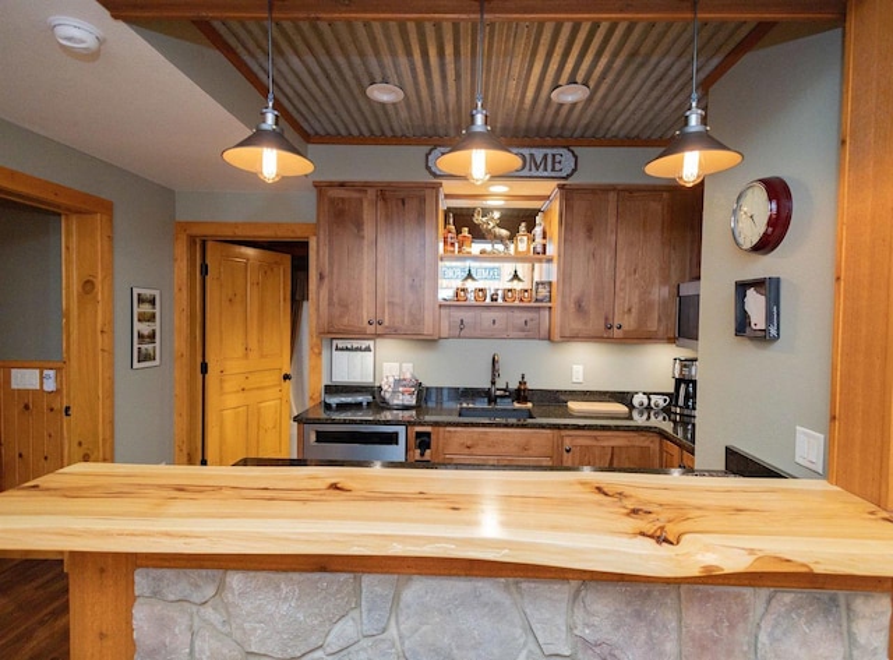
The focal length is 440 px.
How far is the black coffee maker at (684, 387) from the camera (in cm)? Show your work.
Edge pixels: (685, 357), (683, 415)
Actual size ≈ 38.4 cm
Size in the image = √((685 − 683)² + (415 − 357)²) = 58 px
Distance = focal length × actual size / size in the image = 440 × 38.4 / 58 = 291.3 cm
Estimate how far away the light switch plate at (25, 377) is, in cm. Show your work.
Edge pixels: (10, 379), (40, 379)
Actual size ≈ 18.6 cm
Size in the image = 40 − 10 = 30 px
Distance = focal length × actual size / size in the image = 440 × 18.6 / 30 = 272.8 cm
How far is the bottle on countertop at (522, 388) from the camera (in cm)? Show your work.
Edge pixels: (522, 373), (521, 403)
Actual size ≈ 22.5 cm
Size in the image = √((522 − 521)² + (403 − 373)²) = 30 px
Distance = focal length × actual size / size in the image = 440 × 22.5 / 30 = 330.0 cm
